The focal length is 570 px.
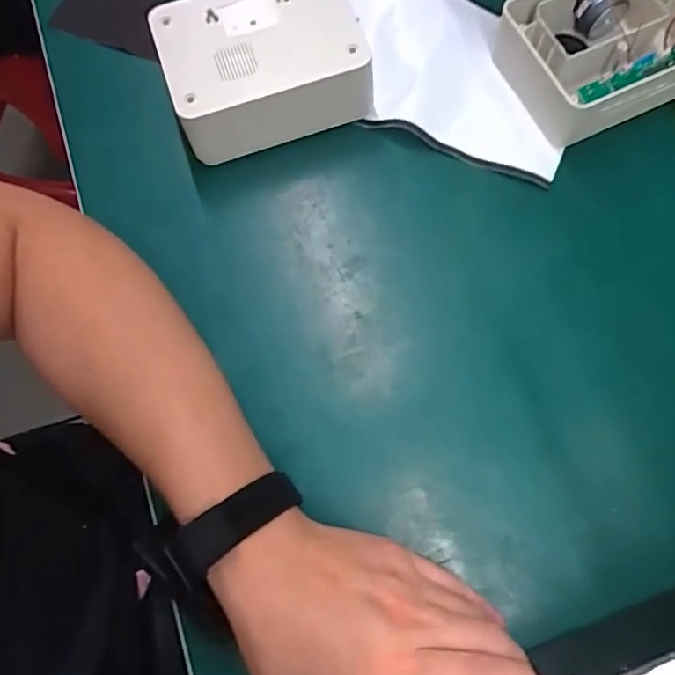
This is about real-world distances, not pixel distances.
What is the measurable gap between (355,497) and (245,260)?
17.9 centimetres

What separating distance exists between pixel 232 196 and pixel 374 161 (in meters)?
0.11

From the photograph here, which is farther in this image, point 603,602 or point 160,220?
point 160,220

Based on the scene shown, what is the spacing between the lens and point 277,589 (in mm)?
270

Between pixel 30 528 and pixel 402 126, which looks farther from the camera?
pixel 402 126

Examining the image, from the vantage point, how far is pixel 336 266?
1.313ft

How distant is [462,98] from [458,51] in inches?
1.40

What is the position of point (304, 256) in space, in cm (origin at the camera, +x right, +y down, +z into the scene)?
(-2.3, -5.8, 40.4)

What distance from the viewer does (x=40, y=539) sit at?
0.37m

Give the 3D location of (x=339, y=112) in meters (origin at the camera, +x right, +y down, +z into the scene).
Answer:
(0.002, -0.167, 0.412)

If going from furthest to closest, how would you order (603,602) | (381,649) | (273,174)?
(273,174)
(603,602)
(381,649)

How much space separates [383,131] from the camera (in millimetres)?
423

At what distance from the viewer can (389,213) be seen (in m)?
0.40

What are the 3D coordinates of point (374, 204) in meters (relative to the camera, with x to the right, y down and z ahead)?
(0.027, -0.097, 0.407)

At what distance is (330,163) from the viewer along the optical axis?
1.404ft

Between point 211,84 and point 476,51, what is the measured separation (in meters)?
0.21

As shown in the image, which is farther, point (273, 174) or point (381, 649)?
point (273, 174)

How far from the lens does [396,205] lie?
15.93 inches

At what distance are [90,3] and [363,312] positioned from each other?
0.37 m

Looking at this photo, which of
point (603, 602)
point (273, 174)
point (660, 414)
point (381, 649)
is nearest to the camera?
point (381, 649)

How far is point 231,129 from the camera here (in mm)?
396

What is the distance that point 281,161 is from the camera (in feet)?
1.41

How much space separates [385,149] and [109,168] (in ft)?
0.67
